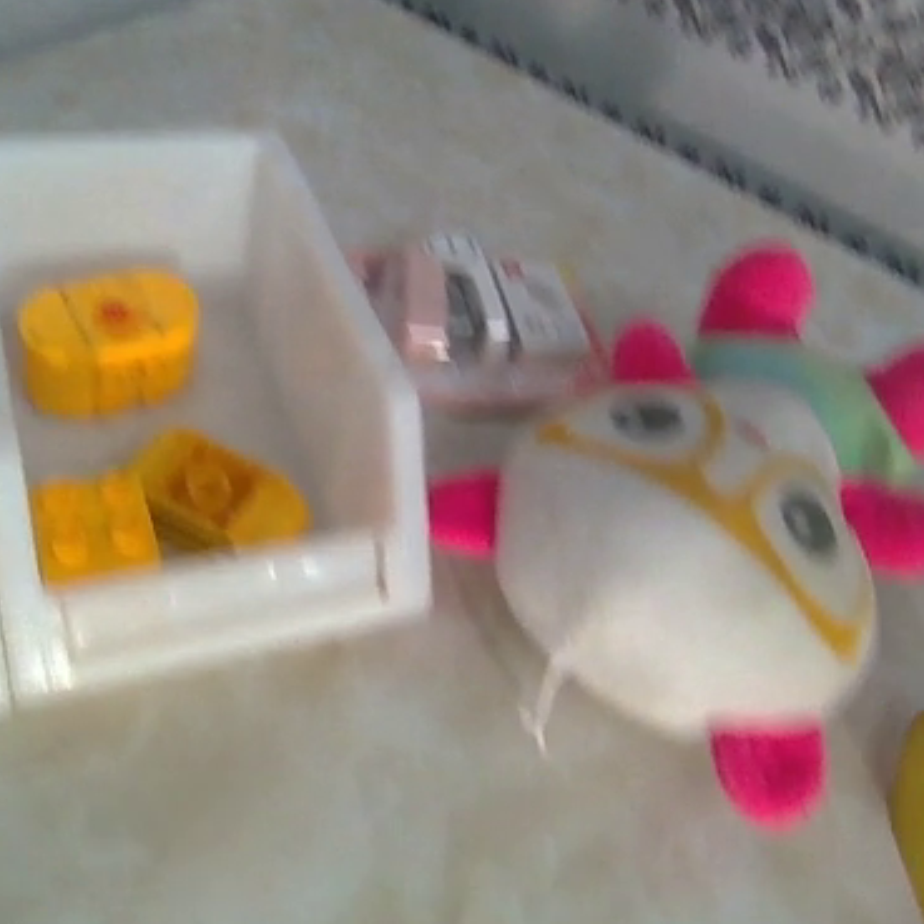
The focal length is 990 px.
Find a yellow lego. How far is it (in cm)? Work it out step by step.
Location: (111, 340)
Edges: (26, 362), (197, 322)
Size in the image = √((197 − 26)² + (362 − 322)²) = 176 px
Real size ≈ 6.0 cm
Distance = focal length × real size ÷ size in the image = 990 × 6.0 ÷ 176 = 33.8 cm
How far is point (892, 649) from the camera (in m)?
0.356
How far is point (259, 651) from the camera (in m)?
0.309
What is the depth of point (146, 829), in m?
0.267
